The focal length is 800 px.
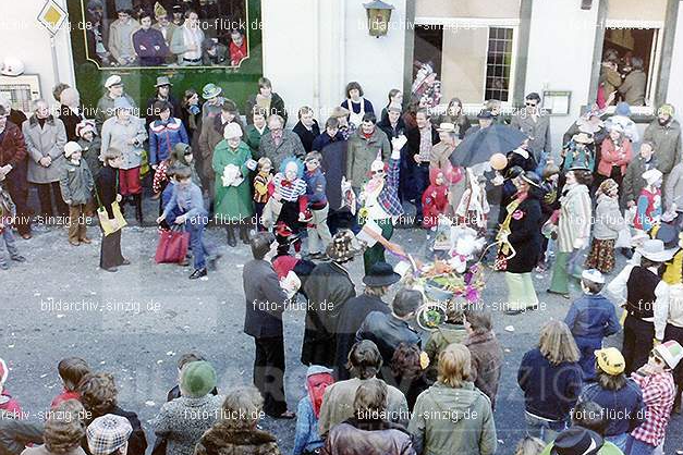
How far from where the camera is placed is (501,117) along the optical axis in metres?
12.3

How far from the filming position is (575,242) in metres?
8.94

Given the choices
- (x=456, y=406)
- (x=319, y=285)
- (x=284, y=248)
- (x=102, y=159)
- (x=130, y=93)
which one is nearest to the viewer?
(x=456, y=406)

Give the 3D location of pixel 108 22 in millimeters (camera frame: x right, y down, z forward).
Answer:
(-3708, -3266, 12822)

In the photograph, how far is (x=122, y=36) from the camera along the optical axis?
12860 millimetres

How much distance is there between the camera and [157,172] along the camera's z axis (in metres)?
10.6

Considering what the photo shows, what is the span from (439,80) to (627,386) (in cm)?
862

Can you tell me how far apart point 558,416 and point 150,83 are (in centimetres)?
908

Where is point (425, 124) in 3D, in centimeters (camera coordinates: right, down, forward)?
(119, -146, 1140)

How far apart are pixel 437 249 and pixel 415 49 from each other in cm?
420

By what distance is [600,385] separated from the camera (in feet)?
17.7

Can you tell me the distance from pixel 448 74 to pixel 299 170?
463cm

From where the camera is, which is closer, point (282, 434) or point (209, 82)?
point (282, 434)

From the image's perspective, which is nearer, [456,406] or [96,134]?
[456,406]

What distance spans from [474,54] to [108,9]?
5923 mm

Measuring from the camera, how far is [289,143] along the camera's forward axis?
10.8 m

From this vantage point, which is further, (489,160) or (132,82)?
(132,82)

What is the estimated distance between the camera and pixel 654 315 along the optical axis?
6.88 meters

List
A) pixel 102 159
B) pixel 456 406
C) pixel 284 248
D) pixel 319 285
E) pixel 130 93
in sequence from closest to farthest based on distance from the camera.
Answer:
pixel 456 406
pixel 319 285
pixel 284 248
pixel 102 159
pixel 130 93

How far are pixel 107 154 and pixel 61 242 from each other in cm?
138

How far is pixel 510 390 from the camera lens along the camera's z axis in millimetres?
7407

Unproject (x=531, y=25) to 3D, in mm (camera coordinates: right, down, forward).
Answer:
(3000, -3198, 12728)

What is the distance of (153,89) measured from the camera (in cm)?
1292
